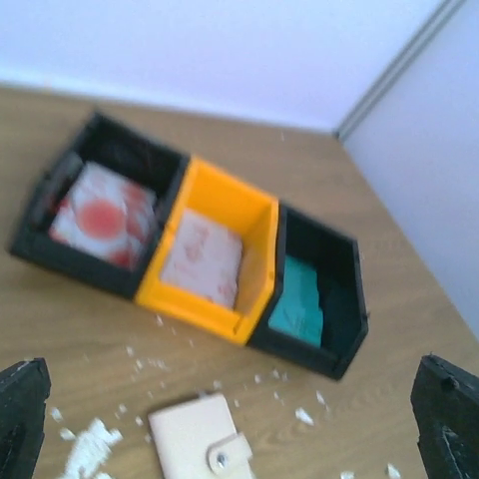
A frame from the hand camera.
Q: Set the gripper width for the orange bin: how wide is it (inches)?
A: 4.8in.
